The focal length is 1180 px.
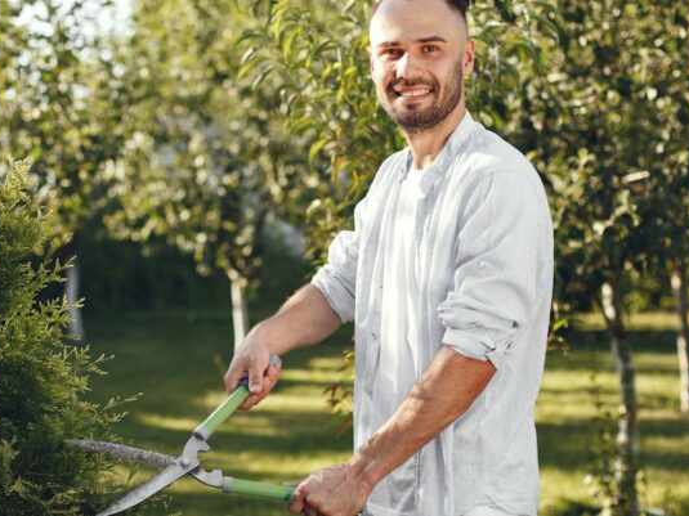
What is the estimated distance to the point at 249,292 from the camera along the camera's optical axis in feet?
50.1

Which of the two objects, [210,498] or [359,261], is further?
[210,498]

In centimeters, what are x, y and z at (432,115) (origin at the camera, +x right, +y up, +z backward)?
(20, 33, -271)

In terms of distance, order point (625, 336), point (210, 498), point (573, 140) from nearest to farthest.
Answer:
point (573, 140), point (625, 336), point (210, 498)

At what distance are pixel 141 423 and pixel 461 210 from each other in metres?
11.1

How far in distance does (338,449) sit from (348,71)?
736 cm

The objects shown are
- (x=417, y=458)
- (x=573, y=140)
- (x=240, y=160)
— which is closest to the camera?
(x=417, y=458)

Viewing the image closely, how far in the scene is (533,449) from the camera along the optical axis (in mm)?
2645

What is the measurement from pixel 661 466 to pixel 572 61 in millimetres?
5282

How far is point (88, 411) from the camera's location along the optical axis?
294 centimetres

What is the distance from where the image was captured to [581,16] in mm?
5861

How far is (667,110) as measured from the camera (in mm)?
6189

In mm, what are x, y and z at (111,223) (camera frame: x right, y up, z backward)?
(-3006, 449, -15151)

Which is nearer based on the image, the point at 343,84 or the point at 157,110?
the point at 343,84

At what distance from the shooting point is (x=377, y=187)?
9.83ft

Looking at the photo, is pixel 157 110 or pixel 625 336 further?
pixel 157 110

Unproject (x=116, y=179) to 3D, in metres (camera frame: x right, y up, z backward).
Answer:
(-2.70, 0.93, -13.91)

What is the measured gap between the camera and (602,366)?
1596cm

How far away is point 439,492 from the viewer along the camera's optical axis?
265 centimetres

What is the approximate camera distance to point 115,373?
17.4m

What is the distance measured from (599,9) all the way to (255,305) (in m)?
18.9

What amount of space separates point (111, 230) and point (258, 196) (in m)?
2.46

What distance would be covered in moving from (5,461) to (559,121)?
4.32m
